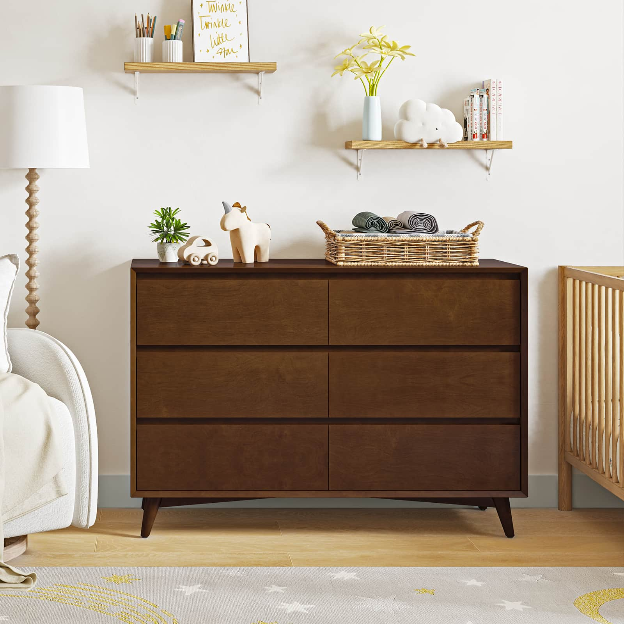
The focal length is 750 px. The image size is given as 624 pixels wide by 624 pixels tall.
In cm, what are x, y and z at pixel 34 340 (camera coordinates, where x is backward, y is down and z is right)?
(-226, 8, -83)

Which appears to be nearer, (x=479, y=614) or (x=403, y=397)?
(x=479, y=614)

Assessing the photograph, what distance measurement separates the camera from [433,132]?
8.53 ft

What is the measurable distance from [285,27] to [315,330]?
3.68ft

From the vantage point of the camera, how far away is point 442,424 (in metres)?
2.42

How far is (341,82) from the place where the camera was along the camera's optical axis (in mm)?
2713

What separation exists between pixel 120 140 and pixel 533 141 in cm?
150

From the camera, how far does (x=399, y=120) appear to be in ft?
8.69

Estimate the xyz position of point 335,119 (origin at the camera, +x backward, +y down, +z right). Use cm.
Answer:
(-273, -70, 9)

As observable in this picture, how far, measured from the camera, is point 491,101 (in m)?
2.65

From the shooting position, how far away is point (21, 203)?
106 inches

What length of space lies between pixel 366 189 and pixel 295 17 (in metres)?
0.66

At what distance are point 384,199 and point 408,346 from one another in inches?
24.9

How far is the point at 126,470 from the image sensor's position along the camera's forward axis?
9.16 ft

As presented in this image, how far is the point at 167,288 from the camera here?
2346 mm

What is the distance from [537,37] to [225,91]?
115 centimetres

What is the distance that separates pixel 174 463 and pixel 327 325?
655mm

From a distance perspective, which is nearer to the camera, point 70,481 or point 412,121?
point 70,481

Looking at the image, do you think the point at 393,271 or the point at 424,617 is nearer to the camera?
the point at 424,617

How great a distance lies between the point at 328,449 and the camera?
7.92 ft

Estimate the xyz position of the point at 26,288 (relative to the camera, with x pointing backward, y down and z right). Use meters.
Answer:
(-2.55, -0.08, -0.96)
